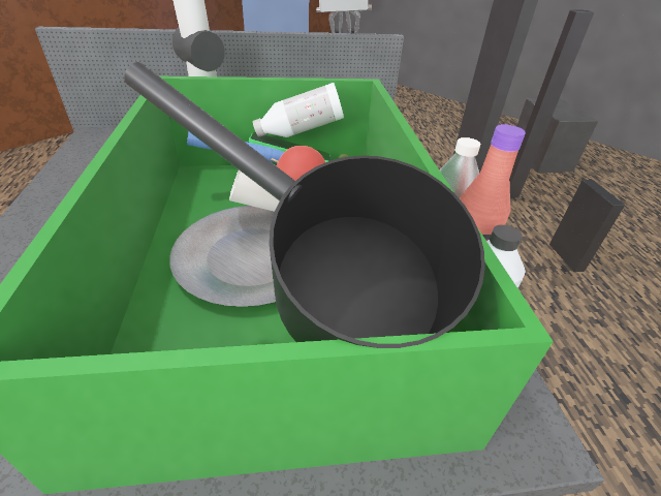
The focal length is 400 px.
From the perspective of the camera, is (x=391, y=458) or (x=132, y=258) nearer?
(x=391, y=458)

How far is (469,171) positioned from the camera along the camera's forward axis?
0.532m

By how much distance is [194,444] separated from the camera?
317 millimetres

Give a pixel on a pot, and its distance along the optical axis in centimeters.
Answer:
(351, 237), 41.5 centimeters

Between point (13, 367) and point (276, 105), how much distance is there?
1.819 ft

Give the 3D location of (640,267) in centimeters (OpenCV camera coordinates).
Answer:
(158.5, 9.8, 202.8)

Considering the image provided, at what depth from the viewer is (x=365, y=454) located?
1.196 ft

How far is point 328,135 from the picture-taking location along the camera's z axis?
2.576 feet

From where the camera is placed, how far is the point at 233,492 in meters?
0.350

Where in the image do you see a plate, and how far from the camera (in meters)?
[226,257], 0.579 meters

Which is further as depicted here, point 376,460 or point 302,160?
point 302,160

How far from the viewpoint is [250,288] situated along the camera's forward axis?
529 millimetres

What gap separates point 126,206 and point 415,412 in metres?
0.426

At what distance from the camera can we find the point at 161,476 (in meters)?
0.347

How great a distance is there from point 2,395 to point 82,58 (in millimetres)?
819

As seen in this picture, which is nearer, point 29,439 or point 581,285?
point 29,439

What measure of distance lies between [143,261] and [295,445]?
0.360 m

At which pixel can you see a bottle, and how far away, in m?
[301, 113], 0.680 m

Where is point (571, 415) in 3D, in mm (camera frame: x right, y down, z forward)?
(839, 584, 1382)

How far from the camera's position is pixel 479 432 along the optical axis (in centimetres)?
36.3
